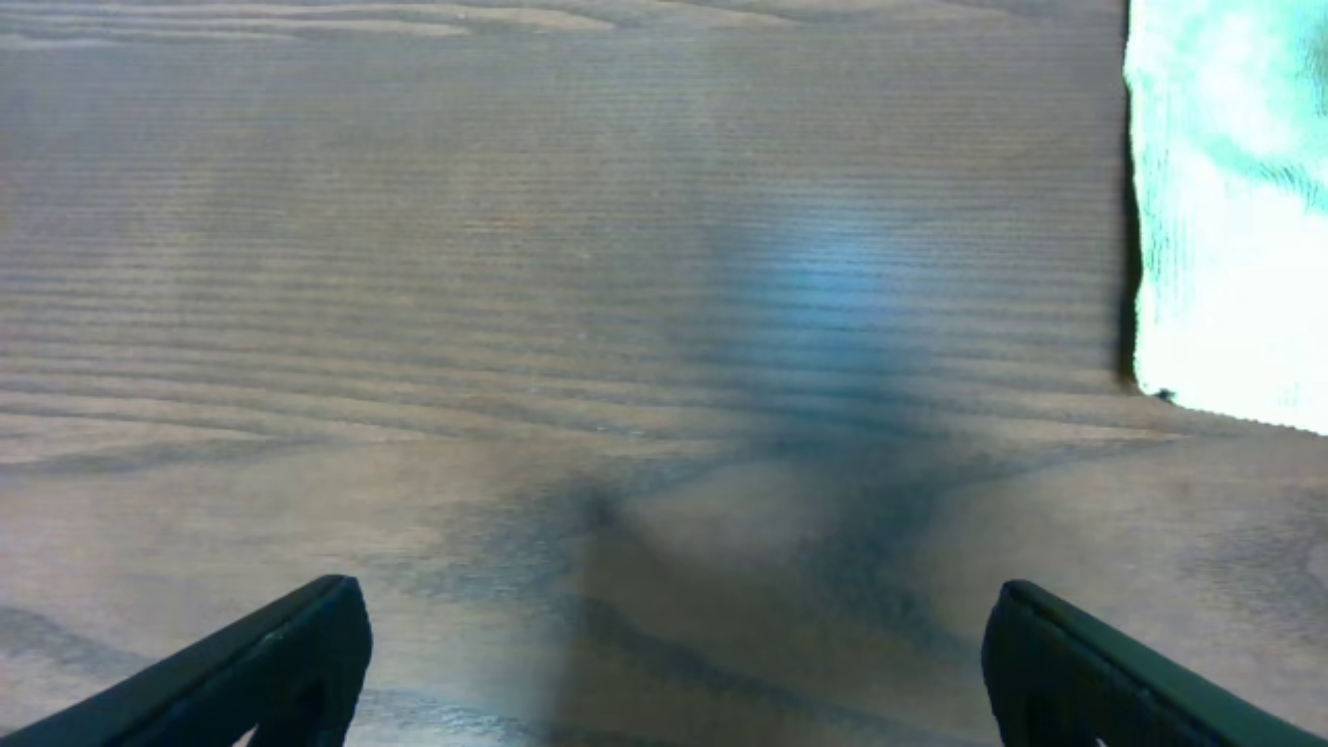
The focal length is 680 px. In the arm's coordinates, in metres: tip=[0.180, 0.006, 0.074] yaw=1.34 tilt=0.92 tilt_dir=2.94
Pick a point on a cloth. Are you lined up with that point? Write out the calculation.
Cloth: at (1225, 54)
Going straight down, the gripper lands at: (680, 656)
Error right in the picture ≈ 0.207 m
Error up in the picture ≈ 0.210 m
Picture right, in the arm's axes = (cos(yaw), sin(yaw)) = (cos(1.34), sin(1.34)) = (0.229, 0.973)
Picture up, in the arm's axes = (-sin(yaw), cos(yaw)) = (-0.973, 0.229)
Move = error right × picture right + error up × picture up = 0.207 × (0.229, 0.973) + 0.210 × (-0.973, 0.229) = (-0.157, 0.250) m
Goal = tip + move = (0.180, 0.006) + (-0.157, 0.250) = (0.023, 0.256) m
Distance to move = √((-0.157)² + 0.250²) = 0.295 m
Lined up (within 0.02 m)? 0.295 ≥ 0.02, so no
